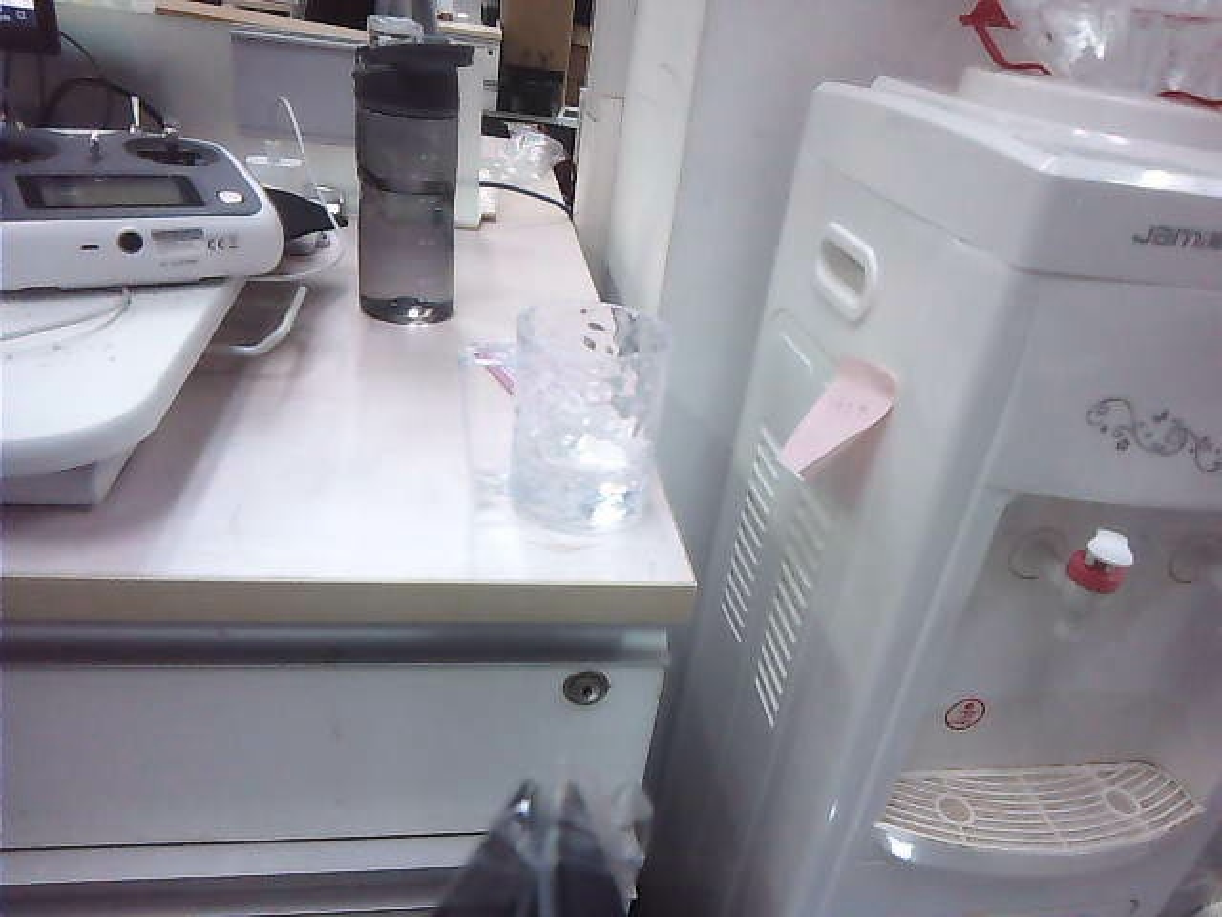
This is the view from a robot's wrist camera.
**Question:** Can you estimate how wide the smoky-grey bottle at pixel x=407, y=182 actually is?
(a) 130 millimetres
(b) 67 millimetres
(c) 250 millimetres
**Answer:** b

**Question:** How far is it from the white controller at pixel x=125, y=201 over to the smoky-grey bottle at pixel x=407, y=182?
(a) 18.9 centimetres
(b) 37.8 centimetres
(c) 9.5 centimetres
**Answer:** a

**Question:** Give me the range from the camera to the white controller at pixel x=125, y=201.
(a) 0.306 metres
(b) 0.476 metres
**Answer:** b

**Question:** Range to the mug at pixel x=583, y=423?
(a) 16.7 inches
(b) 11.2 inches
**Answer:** a

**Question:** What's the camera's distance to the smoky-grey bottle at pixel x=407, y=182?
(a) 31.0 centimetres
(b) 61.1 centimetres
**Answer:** b

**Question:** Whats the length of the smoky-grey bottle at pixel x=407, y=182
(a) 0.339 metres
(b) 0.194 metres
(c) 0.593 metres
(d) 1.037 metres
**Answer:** b

